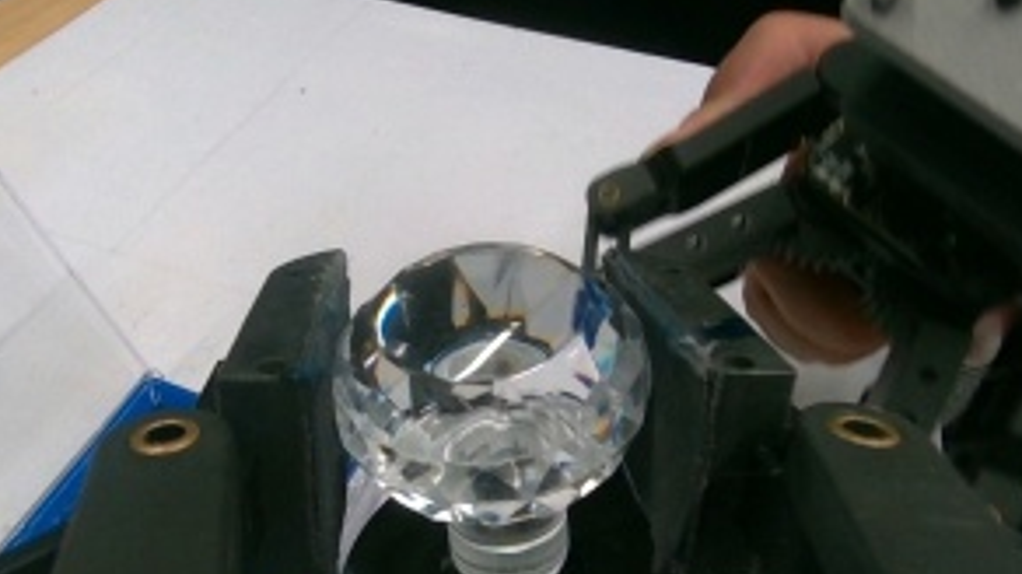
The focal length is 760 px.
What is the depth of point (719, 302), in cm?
9.6
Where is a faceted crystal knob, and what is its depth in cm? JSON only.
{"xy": [491, 362], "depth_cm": 9.5}
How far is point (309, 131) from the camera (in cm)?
39.8
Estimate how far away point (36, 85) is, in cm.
41.3
